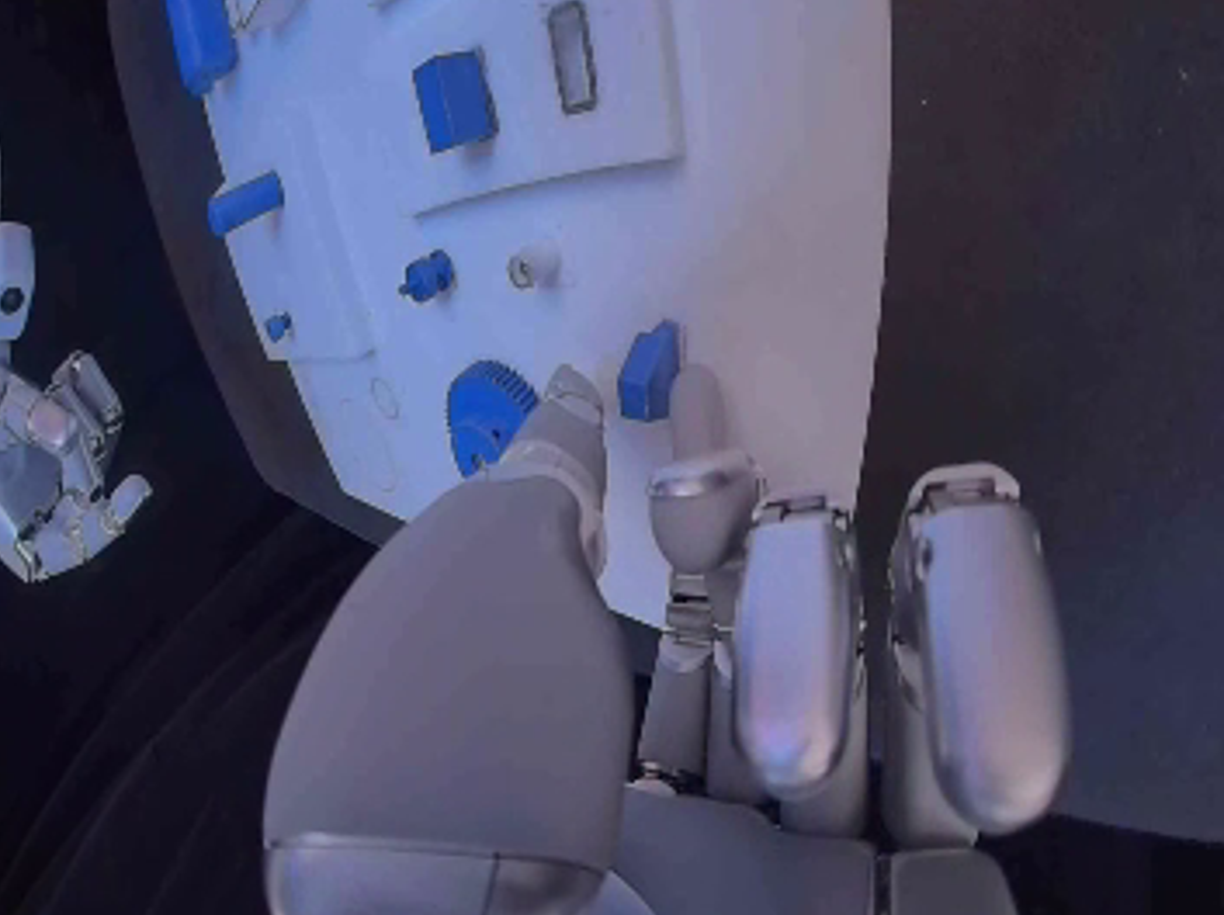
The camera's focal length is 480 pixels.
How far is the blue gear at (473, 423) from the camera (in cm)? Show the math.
Actual span ≈ 4.4 cm
Opposite edges: (453, 455), (511, 368)
Apparent span = √((511 − 453)² + (455 − 368)²) = 105 px
Depth = focal length × actual span / apparent span = 480 × 4.4 / 105 = 20.1 cm
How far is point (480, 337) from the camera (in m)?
0.188
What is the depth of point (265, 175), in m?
0.172
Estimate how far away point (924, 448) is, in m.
0.124
